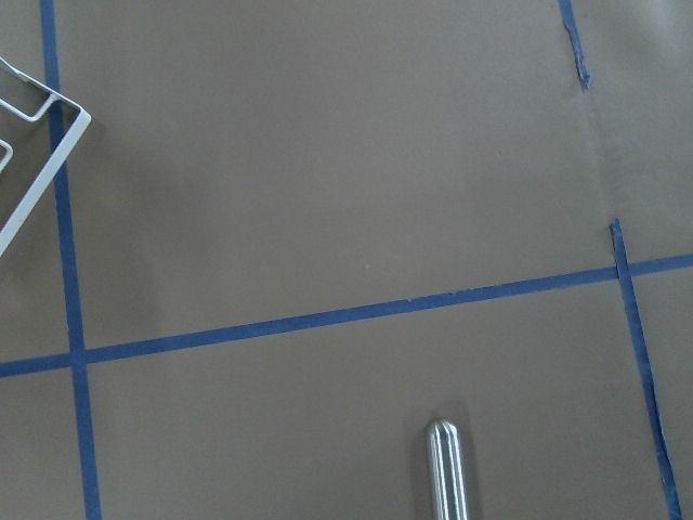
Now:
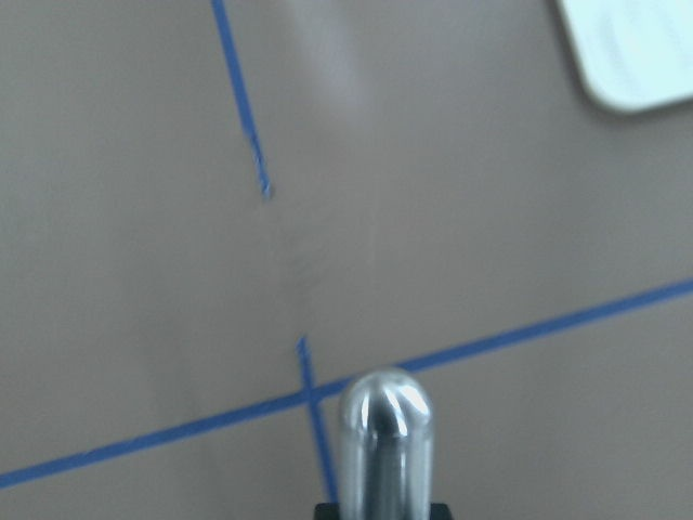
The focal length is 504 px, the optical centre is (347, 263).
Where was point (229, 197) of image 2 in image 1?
[550, 82]
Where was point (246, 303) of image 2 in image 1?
[564, 182]
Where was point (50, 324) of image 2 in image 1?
[374, 177]
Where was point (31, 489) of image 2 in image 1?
[354, 333]
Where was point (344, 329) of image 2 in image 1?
[653, 217]
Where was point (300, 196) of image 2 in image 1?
[616, 91]
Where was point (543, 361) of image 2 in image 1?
out of view
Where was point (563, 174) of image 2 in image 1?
out of view
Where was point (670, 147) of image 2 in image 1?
out of view
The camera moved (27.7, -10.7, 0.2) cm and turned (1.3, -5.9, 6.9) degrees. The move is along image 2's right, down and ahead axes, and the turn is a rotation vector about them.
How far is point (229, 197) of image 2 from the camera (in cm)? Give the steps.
Match in image 1: (550, 82)
Lens distortion: small
Corrected for the turn = (550, 82) rotated by (-1.3, 5.9, -6.9) degrees = (587, 60)
Parallax in x = 587 − 229 = 358 px
Pixels from centre = 587 − 347 = 240 px
Depth = (focal length × move right − pixels from centre × move ahead) / parallax = (504 × 27.7 − 240 × 0.2) / 358 = (13960.8 − 48) / 358 = 13912.8 / 358 = 38.9 cm
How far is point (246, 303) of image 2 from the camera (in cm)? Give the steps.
Match in image 1: (564, 182)
Lens distortion: small
Corrected for the turn = (564, 182) rotated by (-1.3, 5.9, -6.9) degrees = (616, 160)
Parallax in x = 616 − 246 = 370 px
Pixels from centre = 616 − 347 = 269 px
Depth = (focal length × move right − pixels from centre × move ahead) / parallax = (504 × 27.7 − 269 × 0.2) / 370 = (13960.8 − 53.8) / 370 = 13907 / 370 = 37.6 cm
